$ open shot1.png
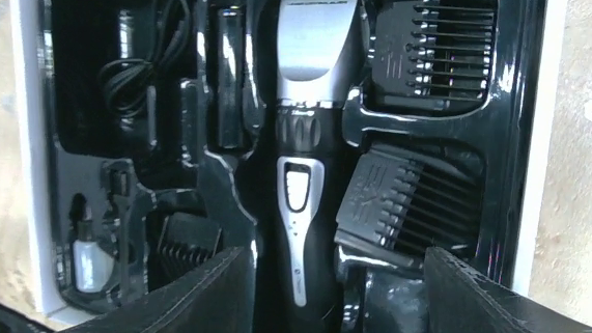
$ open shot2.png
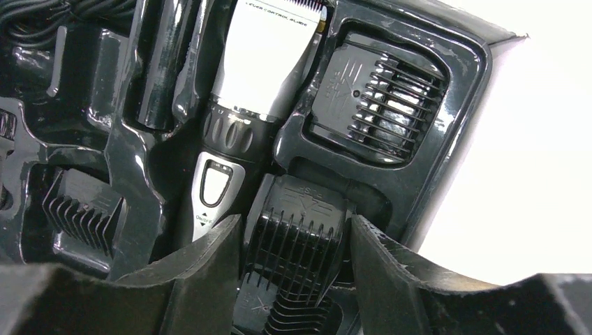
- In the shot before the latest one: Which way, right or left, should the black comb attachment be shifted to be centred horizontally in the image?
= left
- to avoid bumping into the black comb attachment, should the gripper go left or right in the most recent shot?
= right
